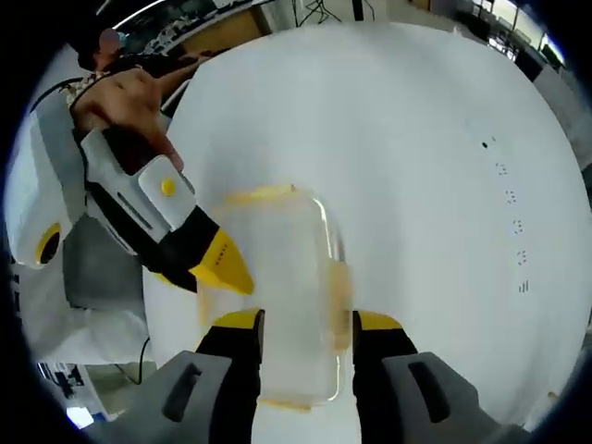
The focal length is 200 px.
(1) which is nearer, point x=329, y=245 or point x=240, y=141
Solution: point x=329, y=245
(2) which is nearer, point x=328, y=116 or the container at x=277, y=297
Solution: container at x=277, y=297
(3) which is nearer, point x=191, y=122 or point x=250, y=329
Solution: point x=250, y=329
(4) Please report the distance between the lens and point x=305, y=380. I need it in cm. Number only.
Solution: 17.1
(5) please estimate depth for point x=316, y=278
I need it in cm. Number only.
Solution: 19.6
